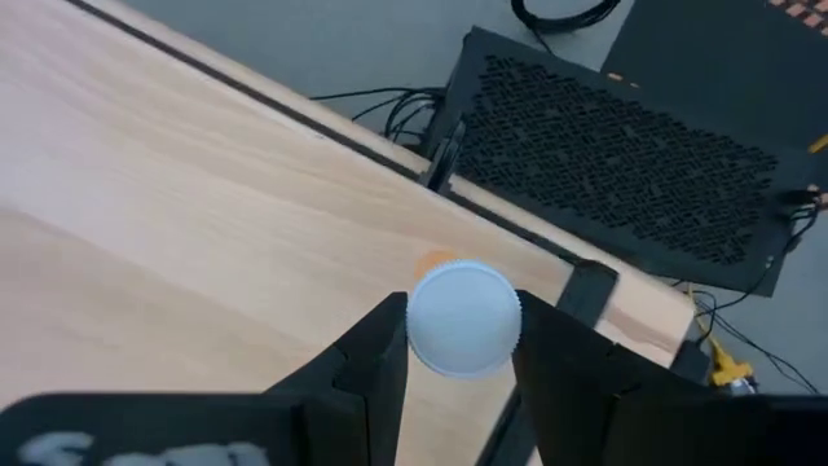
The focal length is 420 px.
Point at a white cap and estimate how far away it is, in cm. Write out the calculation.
Pixel: (465, 317)
Edges: (445, 375), (480, 261)
Size in the image = √((480 − 445)² + (375 − 261)²) = 119 px
Real size ≈ 2.6 cm
Depth = focal length × real size ÷ size in the image = 420 × 2.6 ÷ 119 = 9.2 cm
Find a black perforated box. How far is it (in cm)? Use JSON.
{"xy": [621, 170], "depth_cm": 65.6}
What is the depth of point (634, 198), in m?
0.660
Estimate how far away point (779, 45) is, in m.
1.270
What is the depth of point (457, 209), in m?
0.191
